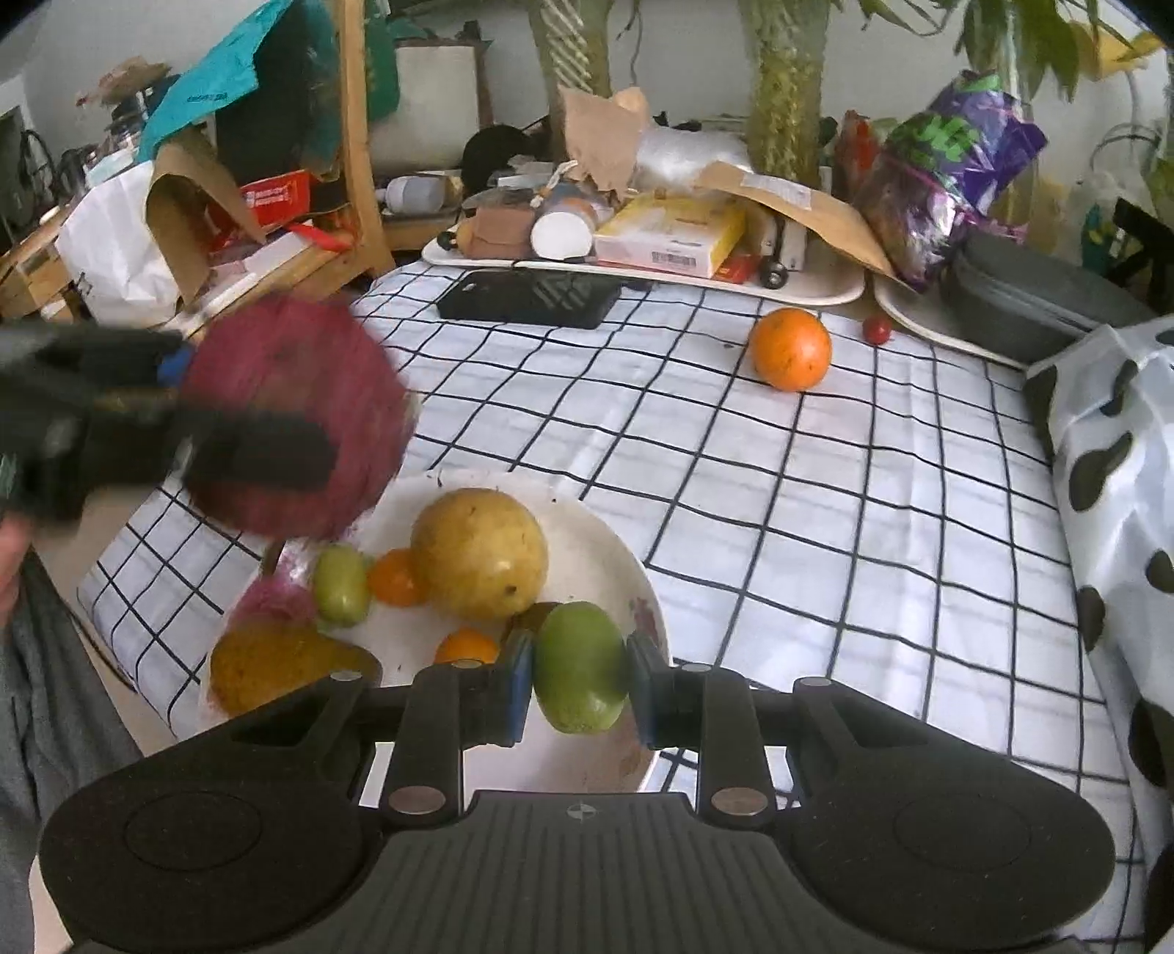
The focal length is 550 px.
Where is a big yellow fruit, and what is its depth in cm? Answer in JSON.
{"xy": [481, 555], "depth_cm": 20.0}
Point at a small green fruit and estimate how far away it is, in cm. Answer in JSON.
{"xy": [342, 585], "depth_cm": 22.8}
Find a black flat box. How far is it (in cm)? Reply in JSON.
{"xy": [533, 298], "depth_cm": 41.9}
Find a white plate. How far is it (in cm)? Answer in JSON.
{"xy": [588, 529], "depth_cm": 23.4}
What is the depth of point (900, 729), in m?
0.07
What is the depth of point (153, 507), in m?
0.32
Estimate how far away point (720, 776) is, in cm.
6.3
